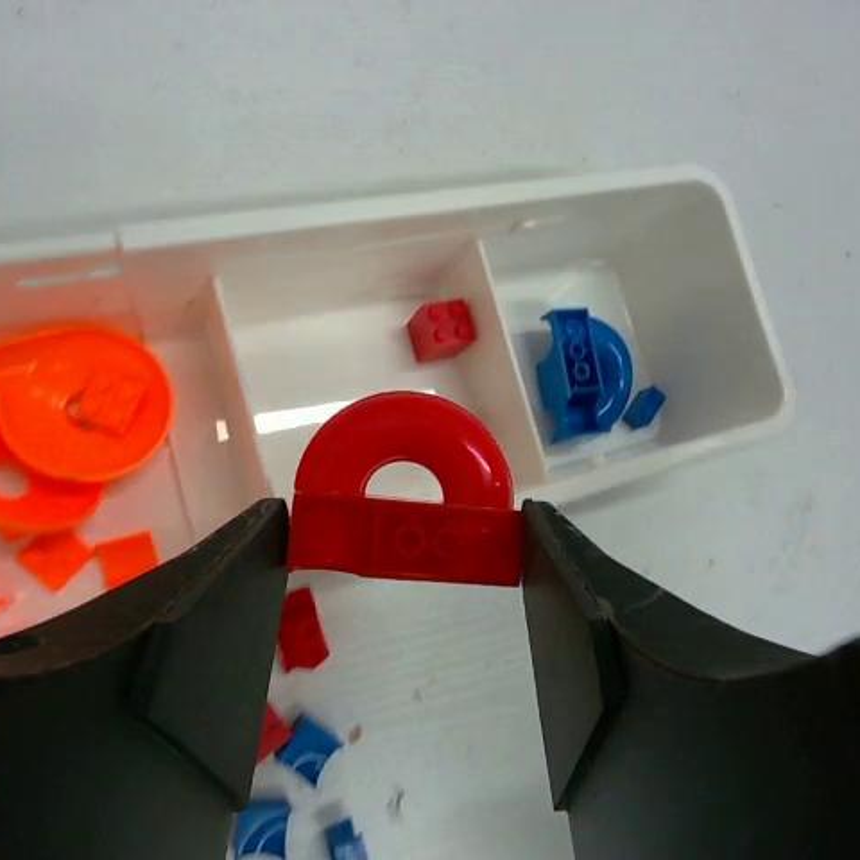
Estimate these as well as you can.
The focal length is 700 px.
how wide the red brick is? Reply in plain English. Answer: To grasp the red brick, the gripper must open about 25 millimeters.
So how far away from us is the red brick in this picture? Reply in plain English. Answer: The scene depth at the red brick is 241 millimeters.
distance from camera to the white three-compartment tray? Reply in plain English. Answer: The scene depth at the white three-compartment tray is 249 millimeters.
